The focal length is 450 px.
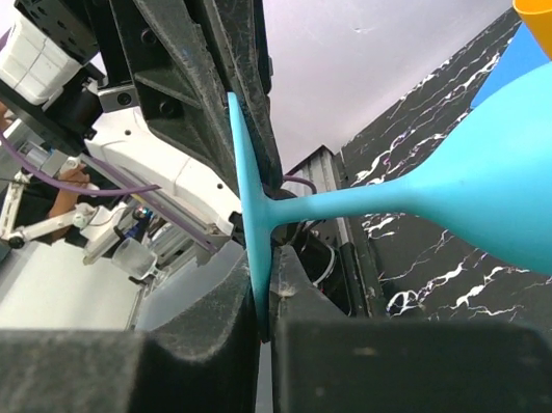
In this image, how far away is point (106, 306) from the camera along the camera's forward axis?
2672mm

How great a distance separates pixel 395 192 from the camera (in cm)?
14.2

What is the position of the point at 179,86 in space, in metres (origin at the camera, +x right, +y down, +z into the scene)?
(-0.037, -0.046, 0.175)

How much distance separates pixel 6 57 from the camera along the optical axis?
0.420 meters

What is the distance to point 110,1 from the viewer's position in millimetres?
171

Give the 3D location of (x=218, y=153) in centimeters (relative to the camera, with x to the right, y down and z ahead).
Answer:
(-2.0, -1.9, 16.4)

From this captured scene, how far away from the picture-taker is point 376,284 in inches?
19.83

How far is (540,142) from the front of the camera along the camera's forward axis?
0.123 m

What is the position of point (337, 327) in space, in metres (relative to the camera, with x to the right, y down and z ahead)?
(0.005, 0.009, 0.034)

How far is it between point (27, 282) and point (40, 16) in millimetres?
2502

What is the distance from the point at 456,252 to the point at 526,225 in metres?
0.341

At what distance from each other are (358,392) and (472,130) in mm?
130

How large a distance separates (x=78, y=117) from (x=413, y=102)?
0.476 meters

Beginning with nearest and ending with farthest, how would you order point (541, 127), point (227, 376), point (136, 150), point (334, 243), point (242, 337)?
point (227, 376) → point (242, 337) → point (541, 127) → point (136, 150) → point (334, 243)

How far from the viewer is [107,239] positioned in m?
1.404

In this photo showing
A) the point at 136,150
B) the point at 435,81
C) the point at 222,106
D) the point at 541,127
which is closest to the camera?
the point at 541,127

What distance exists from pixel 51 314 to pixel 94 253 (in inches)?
48.33

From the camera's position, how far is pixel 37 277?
8.187ft

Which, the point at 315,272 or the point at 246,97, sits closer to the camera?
the point at 246,97

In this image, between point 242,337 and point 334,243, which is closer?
point 242,337

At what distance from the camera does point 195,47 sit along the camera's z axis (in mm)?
150
